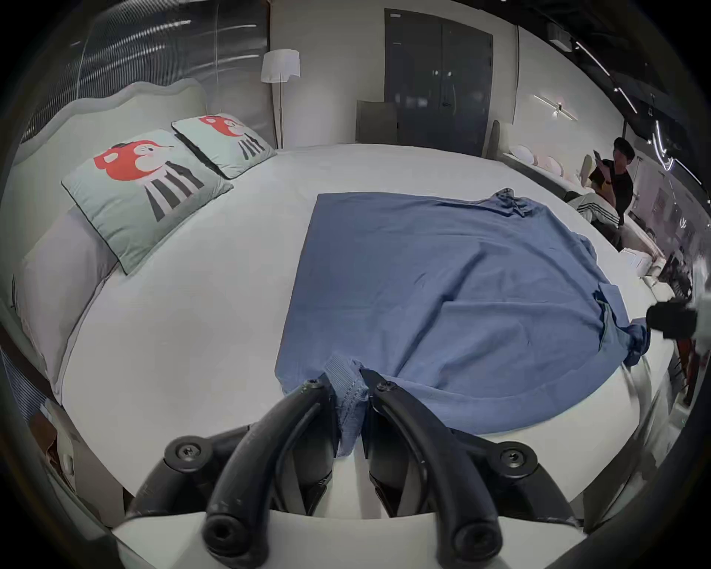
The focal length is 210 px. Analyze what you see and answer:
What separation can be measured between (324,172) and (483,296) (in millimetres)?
565

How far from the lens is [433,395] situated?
0.460ft

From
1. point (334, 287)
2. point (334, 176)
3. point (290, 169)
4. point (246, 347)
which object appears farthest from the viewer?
point (290, 169)

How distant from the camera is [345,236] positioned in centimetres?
31.3

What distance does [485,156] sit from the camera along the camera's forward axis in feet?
7.650

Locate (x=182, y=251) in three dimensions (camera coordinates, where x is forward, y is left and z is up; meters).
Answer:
(0.309, 0.331, 0.063)

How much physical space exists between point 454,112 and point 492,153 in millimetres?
789

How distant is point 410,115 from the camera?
2.035m

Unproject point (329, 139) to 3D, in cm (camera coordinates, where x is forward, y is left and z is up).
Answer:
(221.1, 33.7, 179.4)

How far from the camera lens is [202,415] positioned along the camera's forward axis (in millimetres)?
131

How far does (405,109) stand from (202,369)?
9.845 feet

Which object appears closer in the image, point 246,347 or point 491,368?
point 491,368

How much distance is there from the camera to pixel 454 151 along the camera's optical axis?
2.351m

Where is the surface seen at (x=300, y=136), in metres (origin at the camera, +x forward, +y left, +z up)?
(2.146, 0.690, 1.829)

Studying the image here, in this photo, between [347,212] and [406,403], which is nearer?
[406,403]

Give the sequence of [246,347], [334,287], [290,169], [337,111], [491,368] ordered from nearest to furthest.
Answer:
1. [491,368]
2. [246,347]
3. [334,287]
4. [290,169]
5. [337,111]

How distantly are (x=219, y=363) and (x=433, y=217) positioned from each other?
1.277ft

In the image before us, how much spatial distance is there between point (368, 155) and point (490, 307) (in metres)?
0.830

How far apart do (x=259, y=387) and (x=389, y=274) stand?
0.613 feet

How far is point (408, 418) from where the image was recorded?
6.5 centimetres

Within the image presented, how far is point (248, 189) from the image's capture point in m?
0.523

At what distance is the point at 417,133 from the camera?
2211mm

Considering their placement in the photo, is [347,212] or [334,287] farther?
[347,212]
